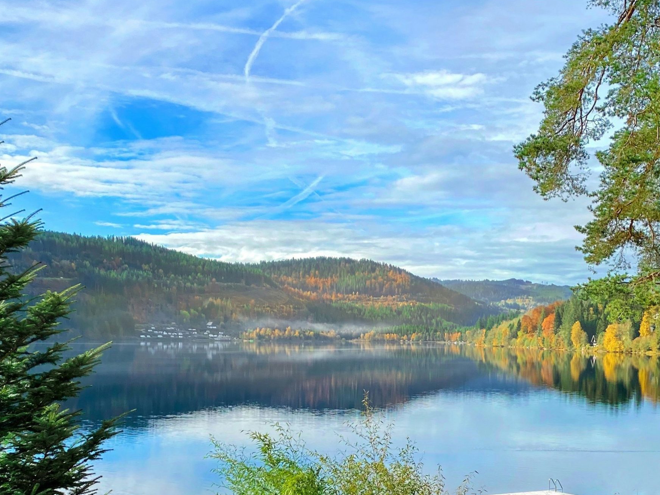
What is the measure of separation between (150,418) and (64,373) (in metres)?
36.5

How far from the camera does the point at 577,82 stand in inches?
349

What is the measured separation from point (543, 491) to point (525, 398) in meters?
34.8

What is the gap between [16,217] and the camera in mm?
7687

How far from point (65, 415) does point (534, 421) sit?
36653mm

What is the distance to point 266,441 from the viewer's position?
8560 millimetres

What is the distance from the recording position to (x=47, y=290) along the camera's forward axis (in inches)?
326

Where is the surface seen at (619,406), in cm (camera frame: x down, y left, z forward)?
(976, -1775, 4549)

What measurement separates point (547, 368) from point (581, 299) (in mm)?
73225

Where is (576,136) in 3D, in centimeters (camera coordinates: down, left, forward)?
(-137, -305, 925)

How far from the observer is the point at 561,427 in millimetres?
38040

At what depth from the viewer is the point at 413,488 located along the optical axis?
7971 millimetres

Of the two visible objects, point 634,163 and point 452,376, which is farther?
point 452,376

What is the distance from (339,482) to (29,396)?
3204 mm

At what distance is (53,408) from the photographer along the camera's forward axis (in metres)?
7.06

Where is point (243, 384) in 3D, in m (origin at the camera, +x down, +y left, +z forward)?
(11.64, 7.30, 64.70)

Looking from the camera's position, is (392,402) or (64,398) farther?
(392,402)

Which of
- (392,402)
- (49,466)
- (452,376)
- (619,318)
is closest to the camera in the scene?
(49,466)

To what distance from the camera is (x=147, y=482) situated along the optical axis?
25769mm

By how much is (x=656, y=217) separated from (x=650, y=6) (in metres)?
2.33

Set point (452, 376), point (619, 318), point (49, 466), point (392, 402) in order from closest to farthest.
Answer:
point (49, 466) → point (619, 318) → point (392, 402) → point (452, 376)

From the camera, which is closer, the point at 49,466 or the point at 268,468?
the point at 49,466

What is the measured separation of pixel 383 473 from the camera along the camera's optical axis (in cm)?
805
